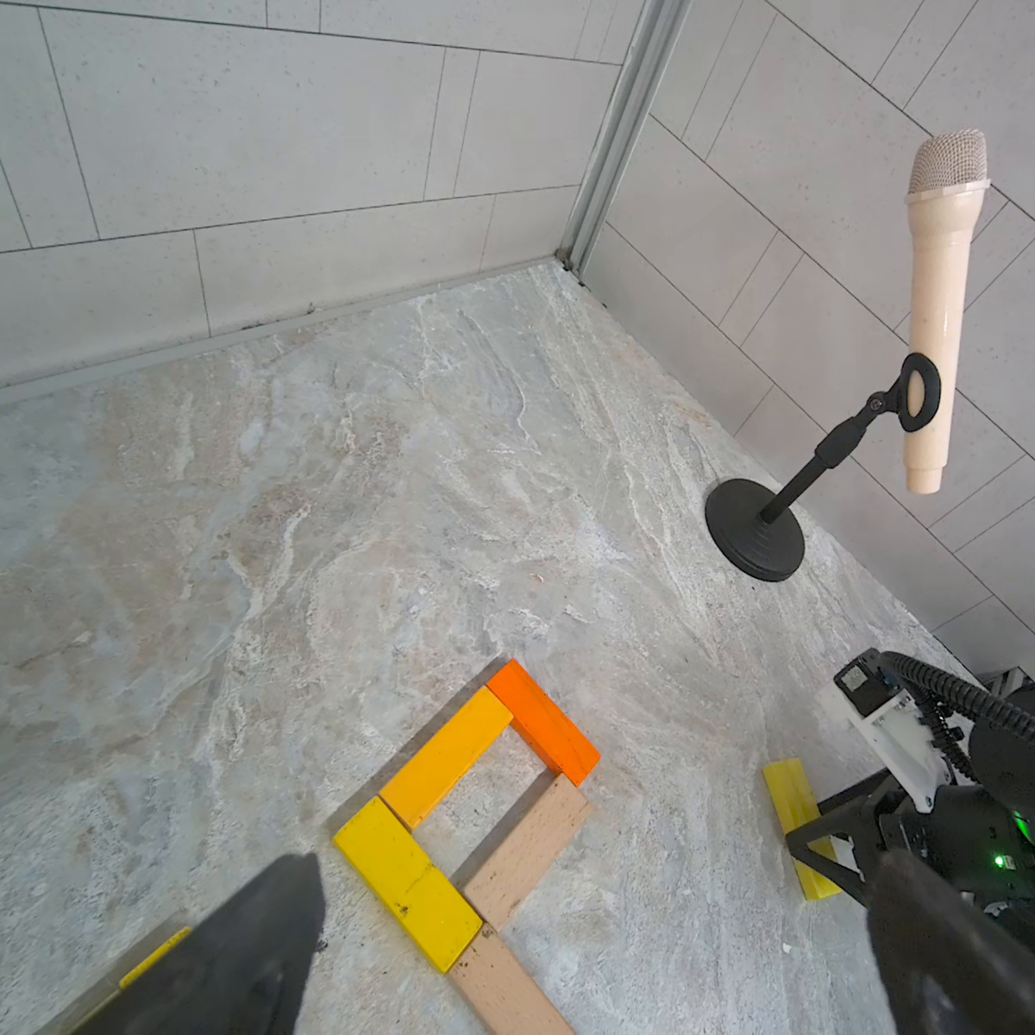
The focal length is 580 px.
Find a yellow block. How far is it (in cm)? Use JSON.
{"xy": [374, 843], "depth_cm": 31.6}
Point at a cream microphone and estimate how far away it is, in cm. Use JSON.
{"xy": [950, 163], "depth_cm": 36.8}
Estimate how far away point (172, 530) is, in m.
0.37
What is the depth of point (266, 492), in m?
0.41
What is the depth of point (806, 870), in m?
0.42
